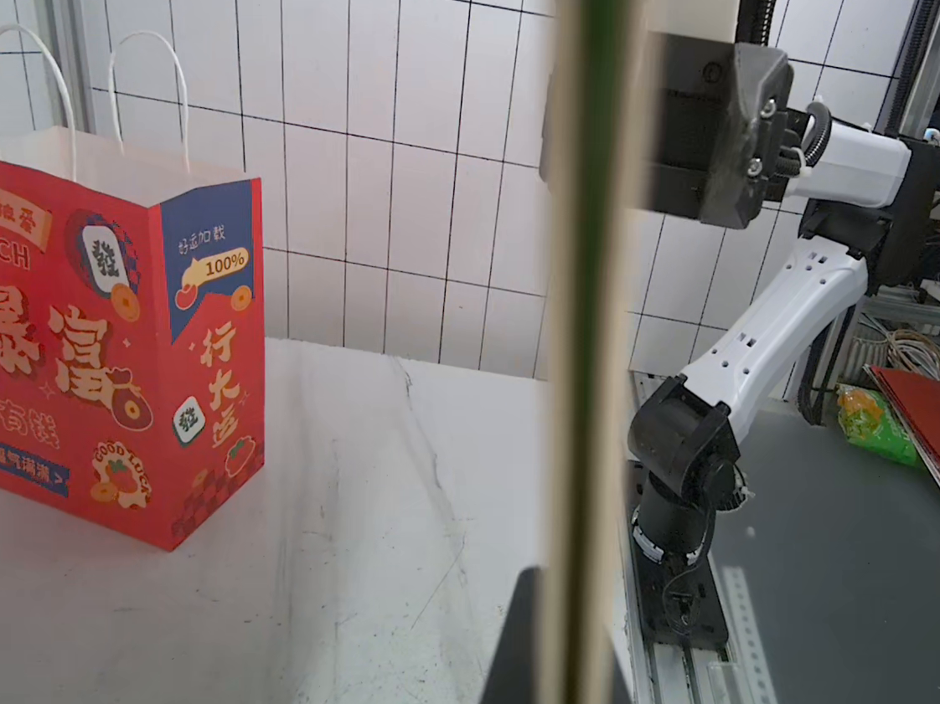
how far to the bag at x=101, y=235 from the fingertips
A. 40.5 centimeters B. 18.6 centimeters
A.
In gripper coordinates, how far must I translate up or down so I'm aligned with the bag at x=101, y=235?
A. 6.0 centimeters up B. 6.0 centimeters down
B.
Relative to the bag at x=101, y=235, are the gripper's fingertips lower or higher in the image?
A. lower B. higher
A.
